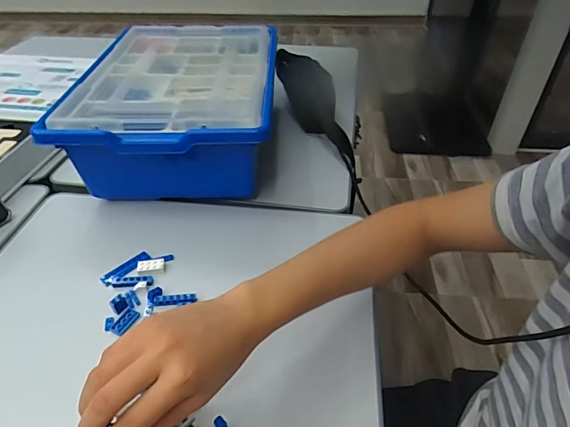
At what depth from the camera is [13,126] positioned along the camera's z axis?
2.180ft

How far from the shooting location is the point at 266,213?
583mm

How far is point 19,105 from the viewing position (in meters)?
0.812

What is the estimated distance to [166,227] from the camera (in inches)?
22.98

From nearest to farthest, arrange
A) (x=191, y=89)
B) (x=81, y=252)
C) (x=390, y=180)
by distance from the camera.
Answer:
1. (x=81, y=252)
2. (x=191, y=89)
3. (x=390, y=180)

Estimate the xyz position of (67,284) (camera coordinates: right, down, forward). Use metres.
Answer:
(-0.282, 0.092, 0.519)

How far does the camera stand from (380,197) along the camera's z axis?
1701mm

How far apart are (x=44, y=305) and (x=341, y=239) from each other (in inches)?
14.83

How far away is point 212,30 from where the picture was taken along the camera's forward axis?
2.462 feet

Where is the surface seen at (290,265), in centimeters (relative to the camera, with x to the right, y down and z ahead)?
(0.5, 4.8, 36.7)

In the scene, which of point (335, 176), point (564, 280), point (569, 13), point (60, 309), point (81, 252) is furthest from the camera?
point (569, 13)

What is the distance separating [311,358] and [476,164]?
1.609m

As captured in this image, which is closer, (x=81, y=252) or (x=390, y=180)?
(x=81, y=252)

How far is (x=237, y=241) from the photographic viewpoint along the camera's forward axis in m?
0.598

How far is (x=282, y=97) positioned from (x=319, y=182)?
23.0 centimetres

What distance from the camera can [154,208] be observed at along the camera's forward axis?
1.938 ft

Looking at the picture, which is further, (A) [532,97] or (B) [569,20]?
(A) [532,97]

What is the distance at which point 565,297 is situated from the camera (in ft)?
1.022

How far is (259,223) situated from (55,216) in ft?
0.971

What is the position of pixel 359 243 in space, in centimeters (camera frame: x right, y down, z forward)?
(7.0, 2.8, 37.6)

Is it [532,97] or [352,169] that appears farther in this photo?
[532,97]

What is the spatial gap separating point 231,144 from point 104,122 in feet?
0.521
